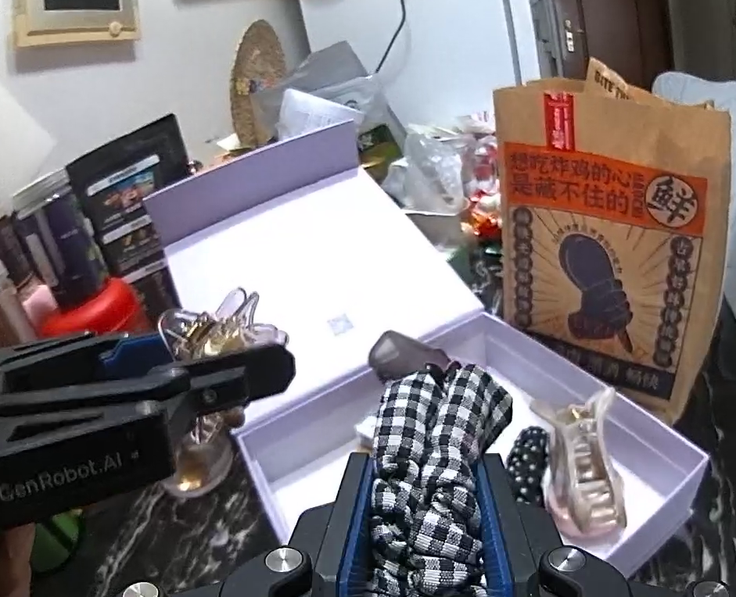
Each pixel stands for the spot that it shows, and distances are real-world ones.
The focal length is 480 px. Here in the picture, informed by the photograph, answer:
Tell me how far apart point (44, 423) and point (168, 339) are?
8.3 centimetres

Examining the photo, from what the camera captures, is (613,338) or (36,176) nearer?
(613,338)

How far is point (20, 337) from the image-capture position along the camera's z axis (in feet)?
1.085

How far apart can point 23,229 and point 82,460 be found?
14.20 inches

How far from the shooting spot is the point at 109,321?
0.378 meters

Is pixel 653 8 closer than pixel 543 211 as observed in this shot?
No

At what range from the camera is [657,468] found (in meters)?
0.250

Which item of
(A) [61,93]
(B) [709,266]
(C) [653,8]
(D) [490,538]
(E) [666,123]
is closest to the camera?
(D) [490,538]

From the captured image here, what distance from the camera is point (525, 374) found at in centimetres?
36.2

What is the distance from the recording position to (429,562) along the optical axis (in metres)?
0.086

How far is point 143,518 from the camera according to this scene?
1.149 feet

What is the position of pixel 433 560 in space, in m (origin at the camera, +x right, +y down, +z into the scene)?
(0.012, 0.053, 0.087)

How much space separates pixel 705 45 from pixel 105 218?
3.347 m

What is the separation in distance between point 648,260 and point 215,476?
14.15 inches

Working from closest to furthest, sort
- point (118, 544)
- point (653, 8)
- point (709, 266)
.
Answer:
point (709, 266) < point (118, 544) < point (653, 8)

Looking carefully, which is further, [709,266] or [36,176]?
[36,176]

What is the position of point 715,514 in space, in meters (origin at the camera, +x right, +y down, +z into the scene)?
(0.220, 0.136, 0.226)

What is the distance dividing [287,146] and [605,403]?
1.206 ft

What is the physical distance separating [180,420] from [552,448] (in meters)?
0.235

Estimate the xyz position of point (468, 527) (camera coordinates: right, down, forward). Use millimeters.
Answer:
(21, 50, 95)

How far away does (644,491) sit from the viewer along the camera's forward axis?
0.847 ft

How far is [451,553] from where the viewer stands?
3.47 inches

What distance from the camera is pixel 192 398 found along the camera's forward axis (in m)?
0.135
